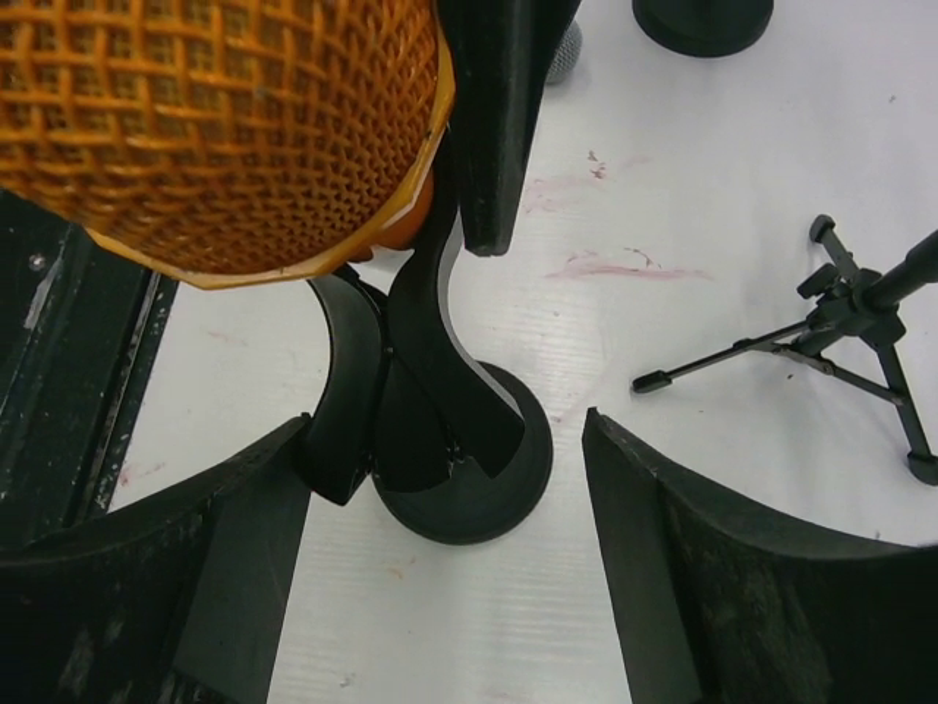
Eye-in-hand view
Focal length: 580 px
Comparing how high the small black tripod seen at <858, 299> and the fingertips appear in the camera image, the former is higher.
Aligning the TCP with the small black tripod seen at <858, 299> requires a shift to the right.
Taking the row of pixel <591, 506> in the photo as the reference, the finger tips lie above it.
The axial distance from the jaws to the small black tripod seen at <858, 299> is 12 centimetres.
